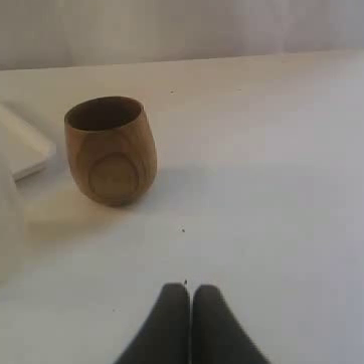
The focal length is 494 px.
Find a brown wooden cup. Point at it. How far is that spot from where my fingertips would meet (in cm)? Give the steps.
Where the fingertips would meet: pixel (190, 339), depth: about 12.0 cm
Brown wooden cup: pixel (111, 148), depth: about 42.0 cm
Ahead = object depth - fingertip depth = 42.0 - 12.0 = 30.0 cm
Right of the fingertips: about -6.3 cm
Down from the fingertips: about -7.8 cm
Total distance = sqrt(ahead^2 + right^2 + down^2) = sqrt(30.0^2 + (-6.3)^2 + (-7.8)^2) = 31.6 cm
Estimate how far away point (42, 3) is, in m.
0.738
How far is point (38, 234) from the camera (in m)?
0.446
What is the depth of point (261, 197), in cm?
45.8
